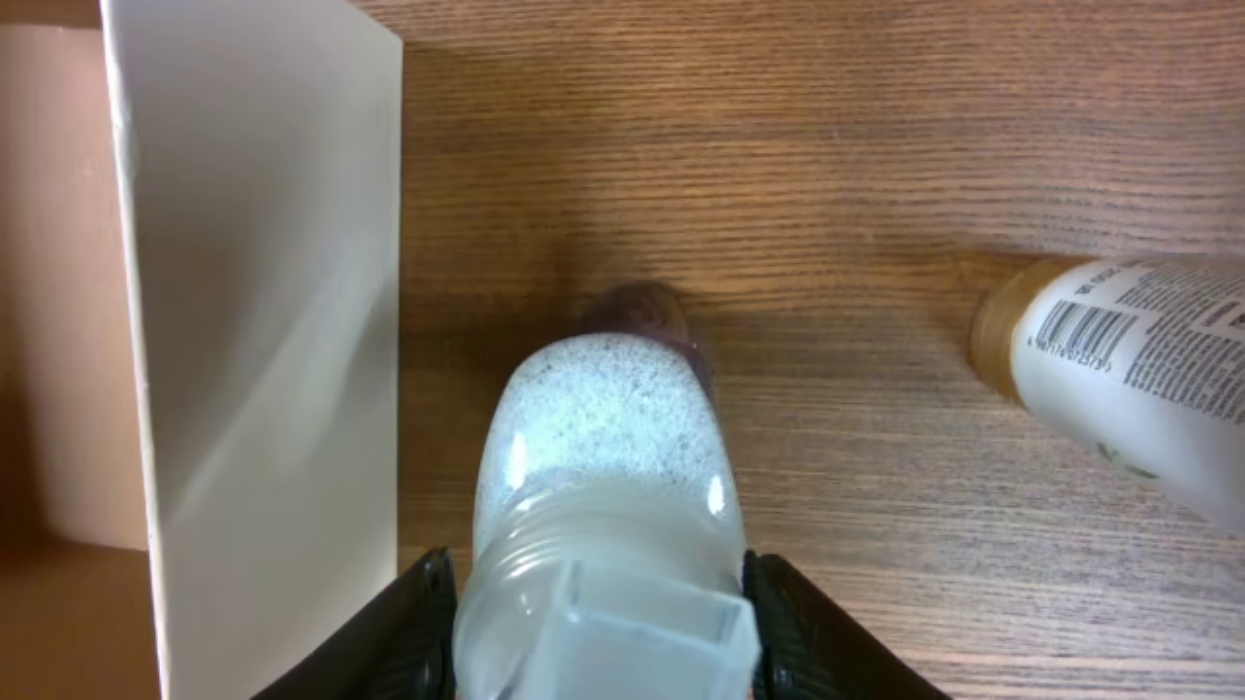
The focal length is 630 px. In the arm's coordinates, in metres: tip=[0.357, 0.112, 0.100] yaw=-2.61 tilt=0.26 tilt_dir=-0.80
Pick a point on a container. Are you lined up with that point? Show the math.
Container: at (1109, 337)
Going straight down, the gripper lands at: (615, 579)
Offset right in the picture ≈ 0.100 m
Offset up in the picture ≈ 0.030 m
Picture right, in the arm's axes = (cos(yaw), sin(yaw)) = (cos(-2.61), sin(-2.61)) = (-0.862, -0.507)
Picture up, in the arm's axes = (-sin(yaw), cos(yaw)) = (0.507, -0.862)
Move = offset right * picture right + offset up * picture up = 0.100 * (-0.862, -0.507) + 0.030 * (0.507, -0.862) = (-0.071, -0.077) m
New position = tip + move = (0.357, 0.112) + (-0.071, -0.077) = (0.286, 0.035) m
Length of the move = sqrt((-0.071)^2 + (-0.077)^2) = 0.105 m
Lined up (within 0.02 m)? 0.105 >= 0.02, so no
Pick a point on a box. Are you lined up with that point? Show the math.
Box: at (201, 115)
Going straight down, the gripper lands at: (615, 579)
Offset right in the picture ≈ -0.074 m
Offset up in the picture ≈ 0.070 m
Picture right, in the arm's axes = (cos(yaw), sin(yaw)) = (cos(-2.61), sin(-2.61)) = (-0.862, -0.507)
Picture up, in the arm's axes = (-sin(yaw), cos(yaw)) = (0.507, -0.862)
Move = offset right * picture right + offset up * picture up = -0.074 * (-0.862, -0.507) + 0.070 * (0.507, -0.862) = (0.099, -0.023) m
New position = tip + move = (0.357, 0.112) + (0.099, -0.023) = (0.456, 0.089) m
Length of the move = sqrt(0.099^2 + (-0.023)^2) = 0.102 m
Lined up (within 0.02 m)? 0.102 >= 0.02, so no
